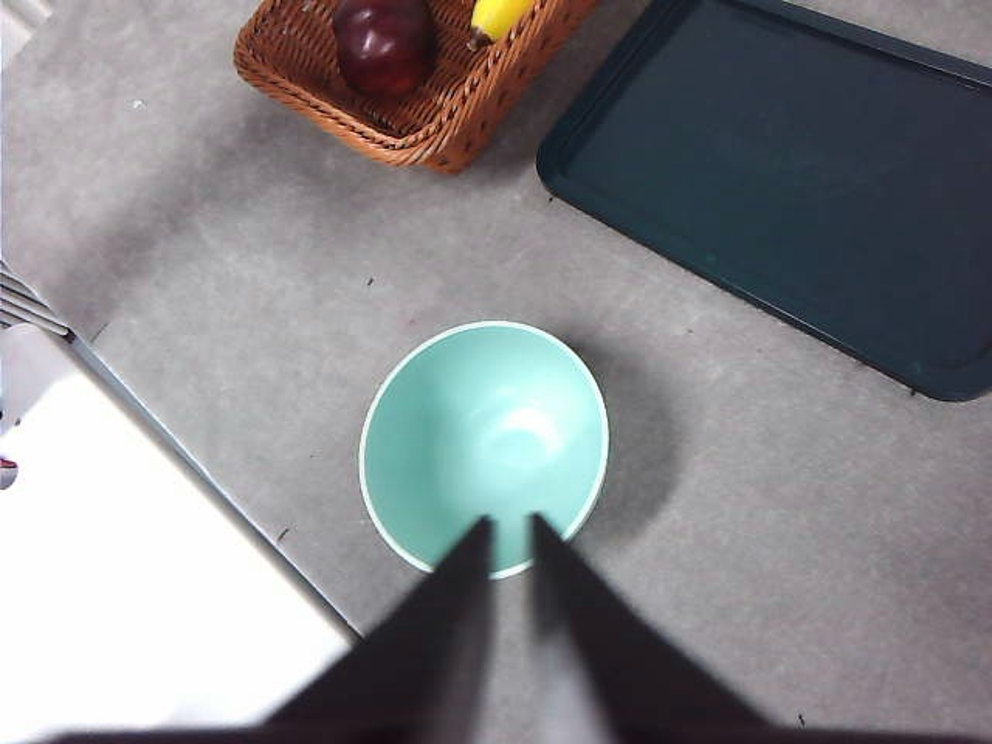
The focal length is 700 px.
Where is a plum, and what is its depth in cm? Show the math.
Pixel: (385, 37)
Edges: (337, 51), (434, 51)
Apparent size = 434 - 337 = 97 px
Actual size ≈ 6.0 cm
Distance = focal length * actual size / apparent size = 700 * 6.0 / 97 = 43.3 cm
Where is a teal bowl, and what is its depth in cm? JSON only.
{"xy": [484, 442], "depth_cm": 36.5}
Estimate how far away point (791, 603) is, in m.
0.303
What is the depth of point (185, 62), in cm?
56.1
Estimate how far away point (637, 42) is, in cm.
42.4
